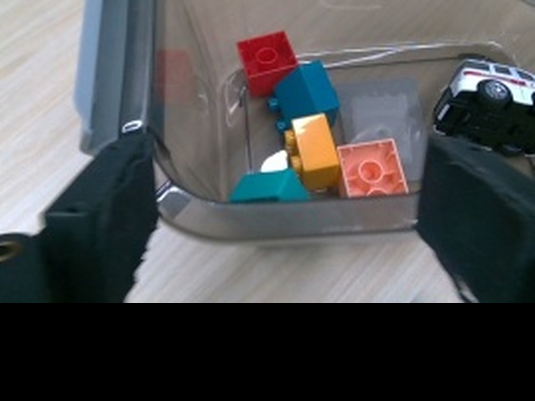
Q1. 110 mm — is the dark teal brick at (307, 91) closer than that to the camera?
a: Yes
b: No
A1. b

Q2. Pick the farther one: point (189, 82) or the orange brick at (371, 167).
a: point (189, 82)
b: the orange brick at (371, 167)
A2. b

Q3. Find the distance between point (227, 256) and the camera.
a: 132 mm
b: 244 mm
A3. b

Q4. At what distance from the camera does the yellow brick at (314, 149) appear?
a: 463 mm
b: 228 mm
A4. b

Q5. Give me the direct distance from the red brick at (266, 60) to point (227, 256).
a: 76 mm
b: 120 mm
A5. b

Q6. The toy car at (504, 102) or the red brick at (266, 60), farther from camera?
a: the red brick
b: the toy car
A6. a

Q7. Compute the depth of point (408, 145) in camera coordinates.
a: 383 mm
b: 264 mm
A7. b

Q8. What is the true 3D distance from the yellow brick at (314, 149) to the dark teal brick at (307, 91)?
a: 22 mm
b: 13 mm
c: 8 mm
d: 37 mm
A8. d

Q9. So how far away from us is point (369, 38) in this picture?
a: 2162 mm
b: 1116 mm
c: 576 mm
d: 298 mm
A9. d

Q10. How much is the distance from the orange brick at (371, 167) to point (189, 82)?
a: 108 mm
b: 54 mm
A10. a

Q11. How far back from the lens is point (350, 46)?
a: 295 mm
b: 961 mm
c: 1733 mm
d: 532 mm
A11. a

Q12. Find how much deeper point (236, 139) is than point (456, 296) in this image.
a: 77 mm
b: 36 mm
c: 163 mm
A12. b

